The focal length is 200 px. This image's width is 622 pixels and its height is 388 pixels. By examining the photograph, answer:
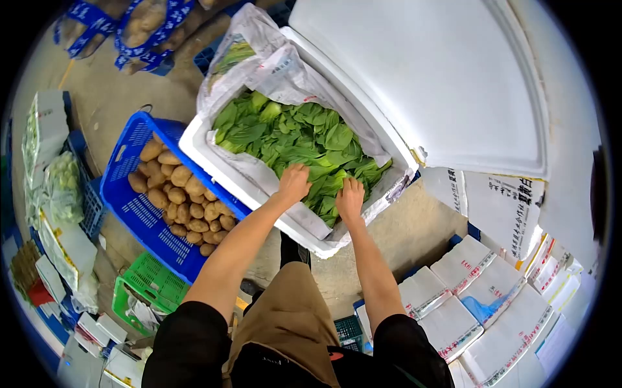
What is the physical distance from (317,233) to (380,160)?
317mm

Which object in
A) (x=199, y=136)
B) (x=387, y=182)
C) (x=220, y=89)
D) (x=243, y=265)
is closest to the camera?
(x=243, y=265)

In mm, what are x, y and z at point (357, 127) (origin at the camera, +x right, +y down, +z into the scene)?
(168, -211, 568)

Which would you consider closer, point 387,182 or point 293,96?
point 293,96

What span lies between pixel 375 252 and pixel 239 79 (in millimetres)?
529

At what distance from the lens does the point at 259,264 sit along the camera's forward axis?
3.937 feet

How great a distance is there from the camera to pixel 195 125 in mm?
445

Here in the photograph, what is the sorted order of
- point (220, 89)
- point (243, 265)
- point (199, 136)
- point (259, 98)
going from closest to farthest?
point (243, 265)
point (220, 89)
point (199, 136)
point (259, 98)

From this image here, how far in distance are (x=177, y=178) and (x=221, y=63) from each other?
1.895 ft

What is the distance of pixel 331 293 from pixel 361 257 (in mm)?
1079

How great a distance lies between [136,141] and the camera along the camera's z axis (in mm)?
603

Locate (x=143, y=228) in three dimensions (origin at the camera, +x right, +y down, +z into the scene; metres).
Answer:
(-0.735, 0.148, 0.697)

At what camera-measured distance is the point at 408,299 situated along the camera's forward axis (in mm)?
1025

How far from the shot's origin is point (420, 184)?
1094mm

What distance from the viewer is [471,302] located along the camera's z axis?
73.5 centimetres

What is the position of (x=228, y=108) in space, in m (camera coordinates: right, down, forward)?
(-0.220, -0.260, 0.517)

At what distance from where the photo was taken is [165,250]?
0.743 metres

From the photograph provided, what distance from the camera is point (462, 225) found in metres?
1.324

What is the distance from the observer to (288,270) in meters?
0.611

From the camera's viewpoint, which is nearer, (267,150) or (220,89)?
(220,89)

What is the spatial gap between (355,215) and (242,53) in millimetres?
512

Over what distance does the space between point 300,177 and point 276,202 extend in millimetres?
93
